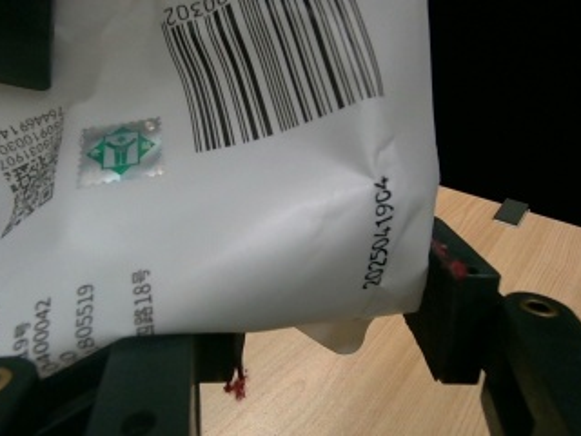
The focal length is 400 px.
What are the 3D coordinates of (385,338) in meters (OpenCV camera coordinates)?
(0.058, 0.074, 0.240)

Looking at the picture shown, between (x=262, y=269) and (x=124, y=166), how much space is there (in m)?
0.03

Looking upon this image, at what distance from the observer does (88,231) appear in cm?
6.5

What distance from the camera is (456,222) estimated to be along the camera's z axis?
352mm

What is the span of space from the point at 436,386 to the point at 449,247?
0.17 metres

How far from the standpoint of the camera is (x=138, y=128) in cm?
7.0

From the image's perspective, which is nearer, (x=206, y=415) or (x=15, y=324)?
(x=15, y=324)

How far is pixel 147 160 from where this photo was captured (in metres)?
0.07

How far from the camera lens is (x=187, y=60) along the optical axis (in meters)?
0.07

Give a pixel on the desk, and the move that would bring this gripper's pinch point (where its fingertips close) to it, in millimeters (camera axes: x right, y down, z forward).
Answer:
(556, 255), offset (202, 22, 197)

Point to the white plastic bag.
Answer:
(200, 182)

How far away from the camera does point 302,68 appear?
6.4 cm

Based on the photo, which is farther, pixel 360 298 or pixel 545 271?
pixel 545 271

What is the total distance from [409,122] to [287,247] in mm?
27

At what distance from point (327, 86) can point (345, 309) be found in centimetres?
3.7

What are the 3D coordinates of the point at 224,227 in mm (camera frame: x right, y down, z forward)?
(-10, 2, 61)

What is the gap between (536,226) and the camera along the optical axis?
345 mm

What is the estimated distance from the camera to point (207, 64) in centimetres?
6.8
